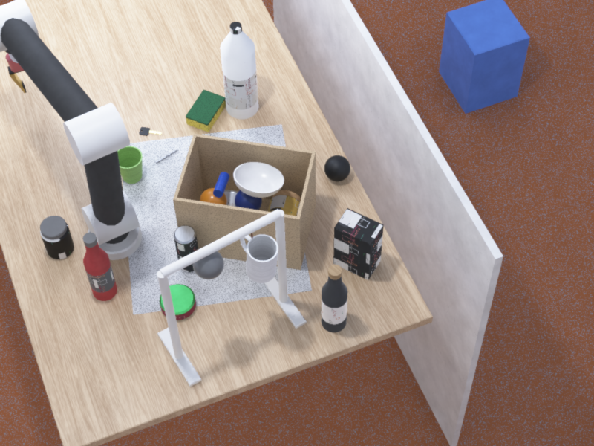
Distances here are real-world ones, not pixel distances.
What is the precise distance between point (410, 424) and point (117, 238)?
47.64 inches

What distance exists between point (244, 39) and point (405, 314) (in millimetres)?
793

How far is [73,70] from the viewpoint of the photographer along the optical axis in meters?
3.23

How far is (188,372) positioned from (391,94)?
876 mm

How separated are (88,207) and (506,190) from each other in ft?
5.76

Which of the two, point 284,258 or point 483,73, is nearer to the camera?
point 284,258

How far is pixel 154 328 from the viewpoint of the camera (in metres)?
2.76

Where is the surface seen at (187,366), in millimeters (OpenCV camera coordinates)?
(-253, 332, 2690)

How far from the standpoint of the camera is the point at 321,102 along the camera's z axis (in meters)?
3.64

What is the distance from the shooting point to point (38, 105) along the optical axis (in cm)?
315.5

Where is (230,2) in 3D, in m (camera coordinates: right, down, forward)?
(-0.192, -0.637, 3.364)

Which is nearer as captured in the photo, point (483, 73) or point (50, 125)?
point (50, 125)

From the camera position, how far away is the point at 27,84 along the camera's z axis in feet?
10.50

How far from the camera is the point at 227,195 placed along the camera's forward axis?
2837 mm

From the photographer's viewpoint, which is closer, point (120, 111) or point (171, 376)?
point (171, 376)

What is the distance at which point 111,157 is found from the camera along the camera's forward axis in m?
2.50

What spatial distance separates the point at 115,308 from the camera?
2795mm
